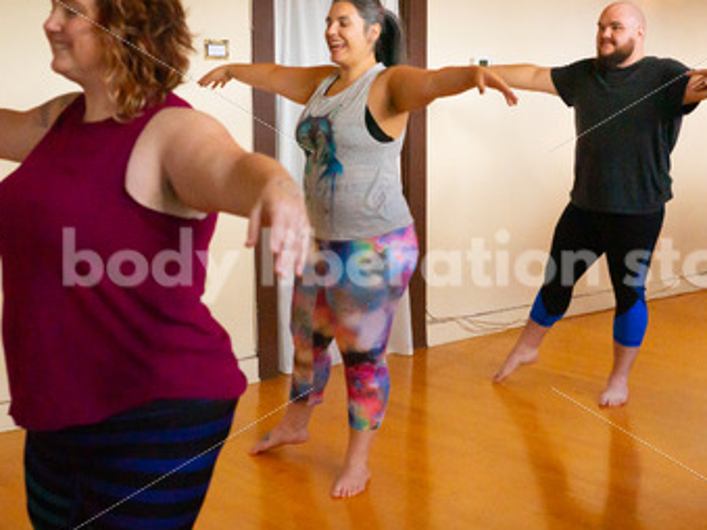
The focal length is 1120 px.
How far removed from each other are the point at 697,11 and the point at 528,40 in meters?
1.43

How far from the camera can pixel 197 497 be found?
5.17ft

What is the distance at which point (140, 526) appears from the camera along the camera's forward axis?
60.6 inches

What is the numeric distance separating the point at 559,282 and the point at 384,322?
1.21 metres

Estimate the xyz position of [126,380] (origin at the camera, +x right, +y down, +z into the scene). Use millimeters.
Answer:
(-298, 152, 1499)

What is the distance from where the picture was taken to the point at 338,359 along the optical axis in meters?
4.82

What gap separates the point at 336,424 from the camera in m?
3.82

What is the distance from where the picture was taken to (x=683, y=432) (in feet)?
11.9

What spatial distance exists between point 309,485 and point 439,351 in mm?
1790

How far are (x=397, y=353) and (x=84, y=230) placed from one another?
3.45 metres

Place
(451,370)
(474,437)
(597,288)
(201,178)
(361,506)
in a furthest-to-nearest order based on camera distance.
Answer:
(597,288), (451,370), (474,437), (361,506), (201,178)

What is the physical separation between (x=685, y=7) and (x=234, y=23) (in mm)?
2949

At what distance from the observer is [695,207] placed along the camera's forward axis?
624 centimetres

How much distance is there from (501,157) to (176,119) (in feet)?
12.6

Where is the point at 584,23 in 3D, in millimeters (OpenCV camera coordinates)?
(1151, -1199, 5520)

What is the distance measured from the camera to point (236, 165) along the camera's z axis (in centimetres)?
140

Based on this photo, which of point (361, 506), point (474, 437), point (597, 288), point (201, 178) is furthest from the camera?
point (597, 288)

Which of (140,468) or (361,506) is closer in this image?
(140,468)

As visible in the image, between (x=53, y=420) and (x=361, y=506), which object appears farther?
(x=361, y=506)

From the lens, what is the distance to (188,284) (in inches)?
60.5

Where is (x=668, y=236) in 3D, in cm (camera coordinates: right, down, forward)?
(175, -16, 615)

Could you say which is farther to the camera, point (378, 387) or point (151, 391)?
point (378, 387)

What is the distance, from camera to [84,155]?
150 cm
